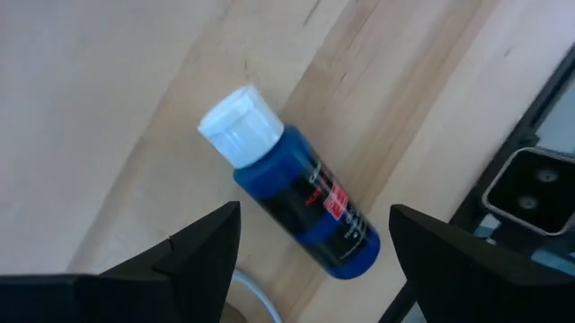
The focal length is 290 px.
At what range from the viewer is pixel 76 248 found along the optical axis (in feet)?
0.414

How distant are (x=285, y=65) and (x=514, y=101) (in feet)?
0.507

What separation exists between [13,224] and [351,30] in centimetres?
16.6

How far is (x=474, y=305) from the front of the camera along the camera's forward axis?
0.213 feet

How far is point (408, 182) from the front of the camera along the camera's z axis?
17.6cm

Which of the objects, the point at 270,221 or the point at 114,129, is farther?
the point at 270,221

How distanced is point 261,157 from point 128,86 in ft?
0.211

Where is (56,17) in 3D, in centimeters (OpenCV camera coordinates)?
(-8.2, -5.2, 10.1)

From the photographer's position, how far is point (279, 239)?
0.519 ft

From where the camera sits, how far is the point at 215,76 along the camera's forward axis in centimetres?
12.3

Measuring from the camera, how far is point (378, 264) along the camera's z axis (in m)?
0.189

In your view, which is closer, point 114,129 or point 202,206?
point 114,129

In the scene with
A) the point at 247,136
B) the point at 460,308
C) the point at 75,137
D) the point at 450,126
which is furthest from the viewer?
the point at 450,126

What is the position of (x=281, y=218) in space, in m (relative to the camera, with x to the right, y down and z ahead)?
(-0.003, 0.020, 0.107)

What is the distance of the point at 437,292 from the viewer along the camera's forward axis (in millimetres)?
79

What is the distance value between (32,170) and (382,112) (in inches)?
6.24

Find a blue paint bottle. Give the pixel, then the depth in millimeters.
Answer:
[305,206], 103 millimeters

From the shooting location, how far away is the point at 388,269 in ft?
0.634
